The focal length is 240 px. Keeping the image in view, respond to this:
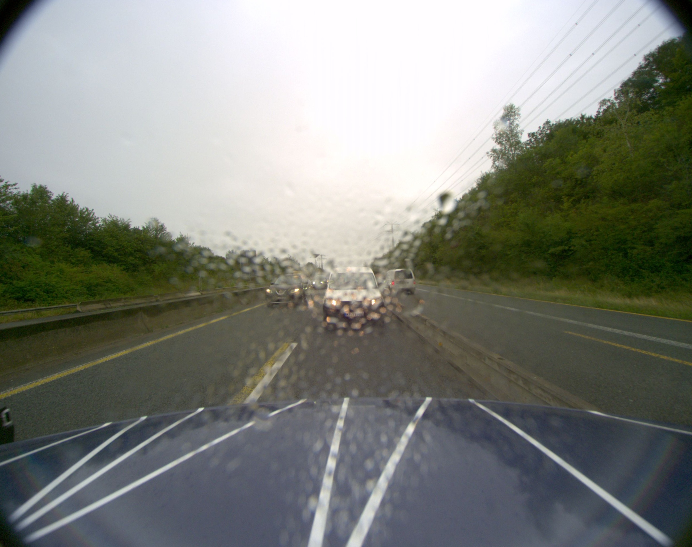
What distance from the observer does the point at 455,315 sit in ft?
30.0

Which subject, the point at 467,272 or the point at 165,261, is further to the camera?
the point at 165,261

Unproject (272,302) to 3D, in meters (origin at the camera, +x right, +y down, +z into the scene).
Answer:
(-3.52, 1.24, 11.46)

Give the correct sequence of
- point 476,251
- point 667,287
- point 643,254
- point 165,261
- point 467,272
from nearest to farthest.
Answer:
point 667,287, point 643,254, point 476,251, point 467,272, point 165,261

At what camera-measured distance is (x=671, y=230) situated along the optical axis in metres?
10.1

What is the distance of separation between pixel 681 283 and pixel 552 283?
5.97m

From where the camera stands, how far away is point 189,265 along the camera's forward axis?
48945 mm

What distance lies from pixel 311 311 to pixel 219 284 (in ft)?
153

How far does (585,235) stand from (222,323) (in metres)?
20.0

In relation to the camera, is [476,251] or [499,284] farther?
[476,251]

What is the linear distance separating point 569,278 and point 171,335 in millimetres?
19740

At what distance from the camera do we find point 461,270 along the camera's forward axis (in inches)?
1085

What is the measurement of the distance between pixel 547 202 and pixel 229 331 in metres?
25.4

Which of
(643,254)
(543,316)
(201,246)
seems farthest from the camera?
(201,246)

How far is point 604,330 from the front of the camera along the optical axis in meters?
6.24

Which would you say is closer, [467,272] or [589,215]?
[589,215]

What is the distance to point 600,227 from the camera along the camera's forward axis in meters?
12.3

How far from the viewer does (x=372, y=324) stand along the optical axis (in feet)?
22.0

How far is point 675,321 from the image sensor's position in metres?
6.74

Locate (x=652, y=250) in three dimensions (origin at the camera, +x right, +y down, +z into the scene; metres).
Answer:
(12.42, -1.03, 9.88)

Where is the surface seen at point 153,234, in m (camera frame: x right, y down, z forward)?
(-31.34, -6.74, 39.35)

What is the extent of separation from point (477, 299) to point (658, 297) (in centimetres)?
628

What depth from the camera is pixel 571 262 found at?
14702 millimetres
